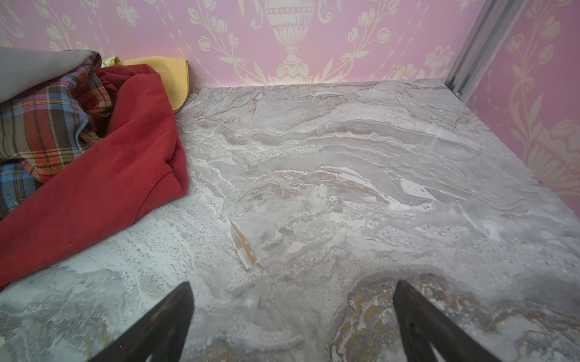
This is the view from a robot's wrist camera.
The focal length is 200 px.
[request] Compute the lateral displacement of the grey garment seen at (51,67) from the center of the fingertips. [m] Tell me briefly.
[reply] It's 0.271 m to the left.
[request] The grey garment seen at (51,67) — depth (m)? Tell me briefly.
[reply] Approximately 0.232 m.
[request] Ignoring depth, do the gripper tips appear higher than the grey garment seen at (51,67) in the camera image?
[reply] No.
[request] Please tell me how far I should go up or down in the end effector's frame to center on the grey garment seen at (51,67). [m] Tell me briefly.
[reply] 0.087 m up in the tool frame.
